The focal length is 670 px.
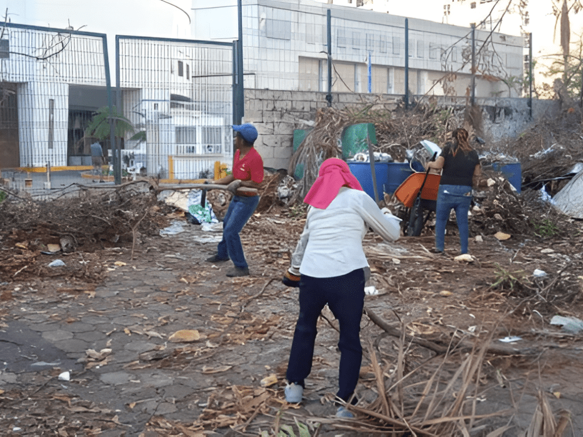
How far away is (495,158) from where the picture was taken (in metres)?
11.6

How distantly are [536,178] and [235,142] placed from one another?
806cm

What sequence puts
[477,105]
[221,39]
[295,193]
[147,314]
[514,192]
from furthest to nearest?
[221,39], [477,105], [295,193], [514,192], [147,314]

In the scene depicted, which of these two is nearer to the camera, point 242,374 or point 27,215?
point 242,374

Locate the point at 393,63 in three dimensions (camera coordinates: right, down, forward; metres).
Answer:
(4.19, -6.33, 27.45)

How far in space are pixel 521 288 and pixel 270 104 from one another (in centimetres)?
840

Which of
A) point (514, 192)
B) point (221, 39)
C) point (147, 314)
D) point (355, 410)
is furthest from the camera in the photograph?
point (221, 39)

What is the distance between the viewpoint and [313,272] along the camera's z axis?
3.77 metres

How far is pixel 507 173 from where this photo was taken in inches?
447

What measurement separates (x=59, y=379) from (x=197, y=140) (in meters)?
8.74

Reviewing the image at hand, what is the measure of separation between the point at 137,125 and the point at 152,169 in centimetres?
86

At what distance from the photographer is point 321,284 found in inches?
147

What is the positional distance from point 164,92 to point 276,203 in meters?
2.97

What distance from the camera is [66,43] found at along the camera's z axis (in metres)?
11.3

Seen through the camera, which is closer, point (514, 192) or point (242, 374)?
point (242, 374)

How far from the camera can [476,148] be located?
42.3 ft

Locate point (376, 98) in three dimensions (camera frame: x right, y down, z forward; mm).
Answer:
(1914, -2716, 15117)

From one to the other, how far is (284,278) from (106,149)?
8524 millimetres

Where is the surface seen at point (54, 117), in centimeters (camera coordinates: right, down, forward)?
(-405, -172, 1120)

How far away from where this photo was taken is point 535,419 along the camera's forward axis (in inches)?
116

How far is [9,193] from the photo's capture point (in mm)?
9508

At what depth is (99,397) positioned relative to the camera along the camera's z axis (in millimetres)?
4063

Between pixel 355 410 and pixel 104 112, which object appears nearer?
pixel 355 410
